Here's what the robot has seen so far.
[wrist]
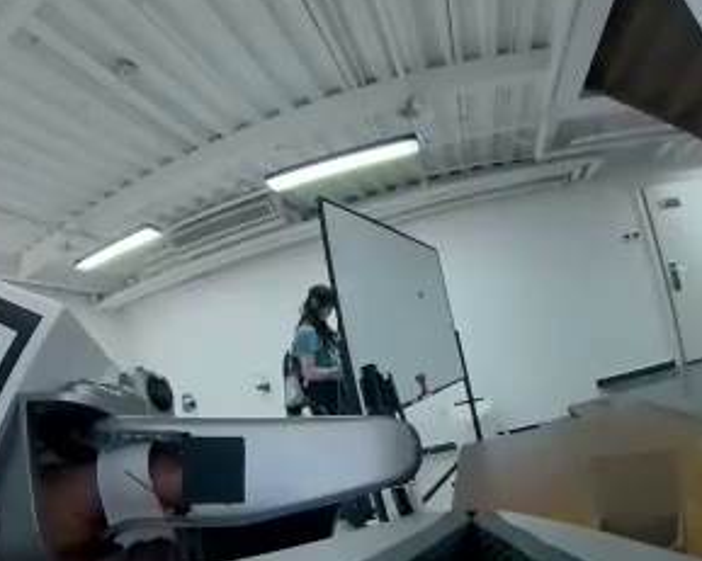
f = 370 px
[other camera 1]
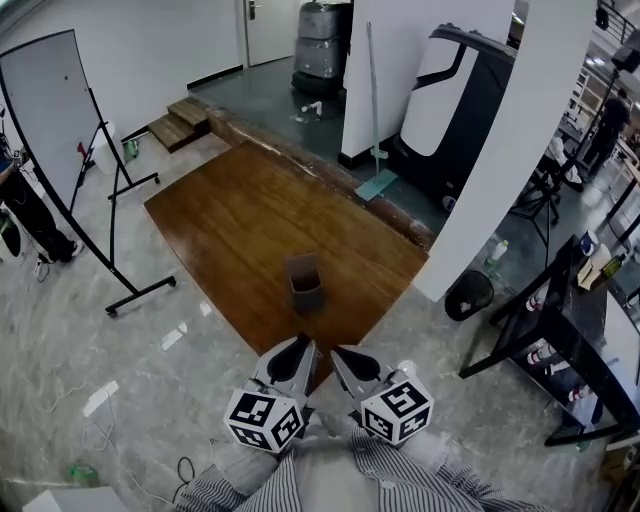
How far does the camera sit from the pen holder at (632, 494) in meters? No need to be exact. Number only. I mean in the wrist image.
0.2
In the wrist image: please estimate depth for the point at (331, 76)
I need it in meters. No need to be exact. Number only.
2.3
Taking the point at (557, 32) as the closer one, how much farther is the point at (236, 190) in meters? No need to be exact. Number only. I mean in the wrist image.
1.8
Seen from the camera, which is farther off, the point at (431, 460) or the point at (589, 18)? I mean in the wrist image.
point at (431, 460)
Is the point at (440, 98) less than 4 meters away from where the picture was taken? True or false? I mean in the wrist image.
True
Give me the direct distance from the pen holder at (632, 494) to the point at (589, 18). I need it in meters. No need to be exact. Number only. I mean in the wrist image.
2.2
